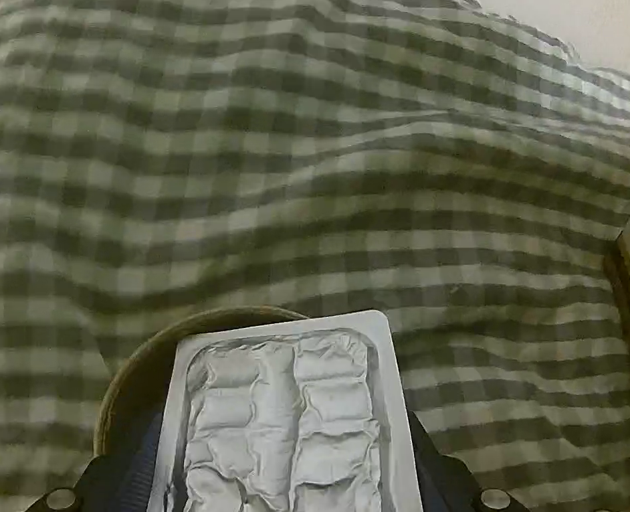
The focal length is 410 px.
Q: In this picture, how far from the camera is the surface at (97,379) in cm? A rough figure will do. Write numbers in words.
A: Twelve centimetres.
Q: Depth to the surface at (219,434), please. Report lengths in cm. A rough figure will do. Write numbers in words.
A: Nine centimetres.
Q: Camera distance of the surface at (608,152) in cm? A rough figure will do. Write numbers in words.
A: Nineteen centimetres.
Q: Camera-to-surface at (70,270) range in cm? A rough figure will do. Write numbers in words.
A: Twelve centimetres.
